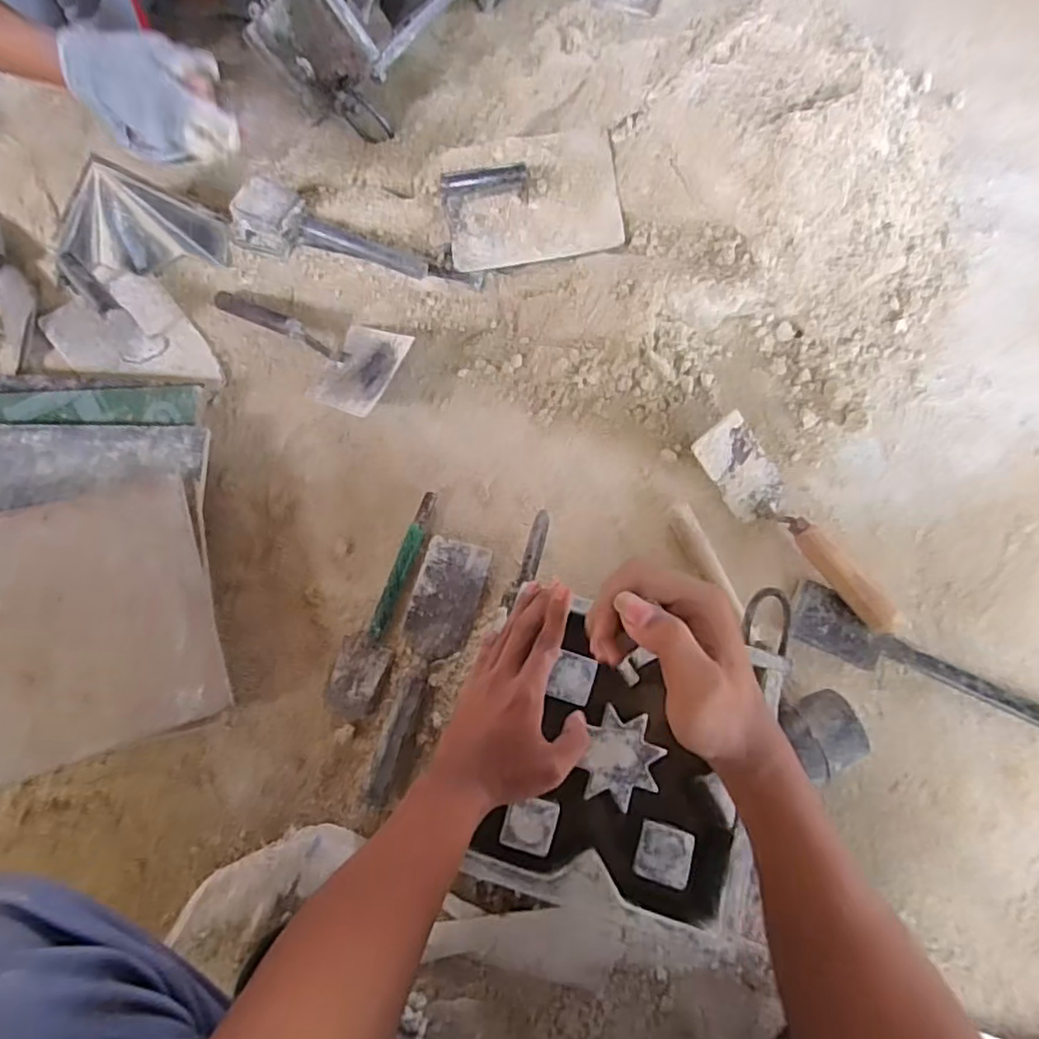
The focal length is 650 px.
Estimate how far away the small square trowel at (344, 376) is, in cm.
76.7
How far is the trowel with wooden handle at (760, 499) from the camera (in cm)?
68.7
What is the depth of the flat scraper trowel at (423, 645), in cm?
65.5
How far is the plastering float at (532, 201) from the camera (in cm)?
78.7
